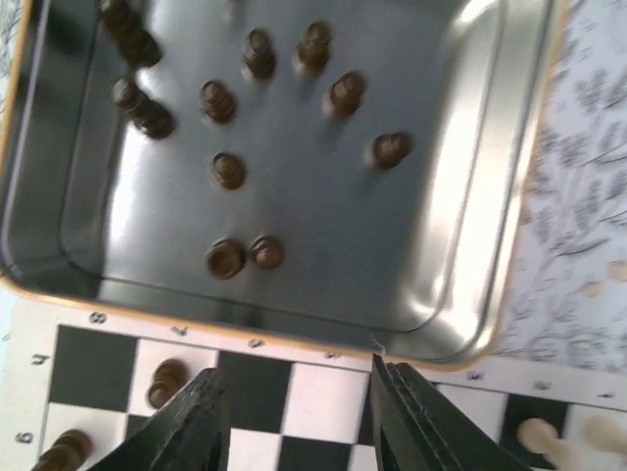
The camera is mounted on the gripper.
closer one? the surface at (506, 444) / the tray at pixel (511, 226) Comparing the surface at (506, 444) and the tray at pixel (511, 226), the smaller distance from the camera belongs to the tray at pixel (511, 226).
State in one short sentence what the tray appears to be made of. The tray appears to be made of metal.
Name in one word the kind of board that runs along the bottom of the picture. Chessboard
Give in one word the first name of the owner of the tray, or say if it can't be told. Unknown
